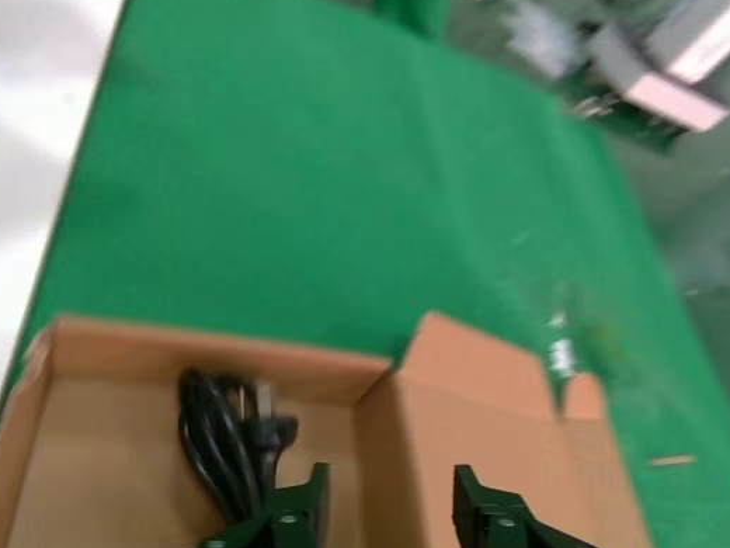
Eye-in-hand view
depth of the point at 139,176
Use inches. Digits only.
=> 14.6
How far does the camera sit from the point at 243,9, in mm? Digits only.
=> 534
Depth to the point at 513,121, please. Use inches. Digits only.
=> 25.8
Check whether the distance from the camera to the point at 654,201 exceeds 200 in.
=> No.
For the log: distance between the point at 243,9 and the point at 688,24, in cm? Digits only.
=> 263.4
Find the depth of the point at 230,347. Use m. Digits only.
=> 0.280
